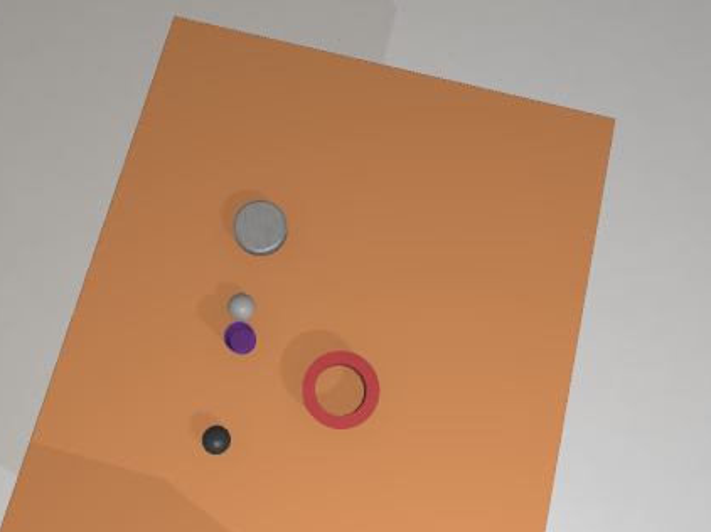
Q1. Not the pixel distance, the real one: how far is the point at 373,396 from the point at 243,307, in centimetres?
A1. Around 23.4 centimeters

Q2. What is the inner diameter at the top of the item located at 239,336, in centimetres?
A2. Around 4.2 centimeters

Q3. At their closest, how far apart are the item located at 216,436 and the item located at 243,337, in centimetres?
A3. Around 10.9 centimeters

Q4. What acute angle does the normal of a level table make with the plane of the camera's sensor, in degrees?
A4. Around 77°

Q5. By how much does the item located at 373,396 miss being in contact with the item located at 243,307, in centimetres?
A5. Around 11.9 centimeters

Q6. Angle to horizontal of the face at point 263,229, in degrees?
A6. Around 0°

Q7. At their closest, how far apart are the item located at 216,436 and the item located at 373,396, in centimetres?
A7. Around 12.0 centimeters

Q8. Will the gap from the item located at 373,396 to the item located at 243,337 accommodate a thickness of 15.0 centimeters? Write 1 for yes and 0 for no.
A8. 0

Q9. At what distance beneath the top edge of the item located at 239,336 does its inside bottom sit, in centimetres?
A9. Around 5.7 centimeters

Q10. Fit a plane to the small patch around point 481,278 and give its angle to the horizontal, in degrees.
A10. Around 0°

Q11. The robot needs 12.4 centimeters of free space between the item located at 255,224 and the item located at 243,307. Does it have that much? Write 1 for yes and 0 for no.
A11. 0

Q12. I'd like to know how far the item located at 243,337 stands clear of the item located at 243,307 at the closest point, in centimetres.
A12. Around 0.8 centimeters

